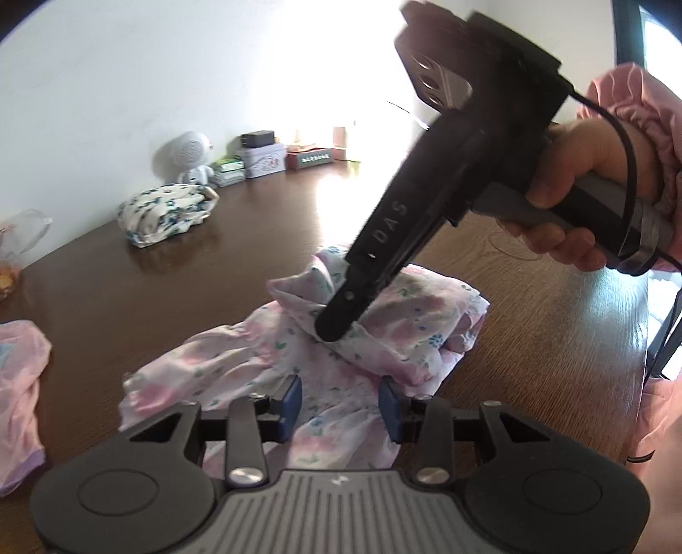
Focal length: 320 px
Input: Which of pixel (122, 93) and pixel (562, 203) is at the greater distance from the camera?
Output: Pixel (122, 93)
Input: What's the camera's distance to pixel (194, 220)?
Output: 42.6cm
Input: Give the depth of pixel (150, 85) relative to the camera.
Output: 44.0cm
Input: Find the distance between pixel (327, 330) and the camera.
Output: 17.7cm
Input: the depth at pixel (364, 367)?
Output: 17.5cm
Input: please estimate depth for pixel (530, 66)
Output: 8.4cm
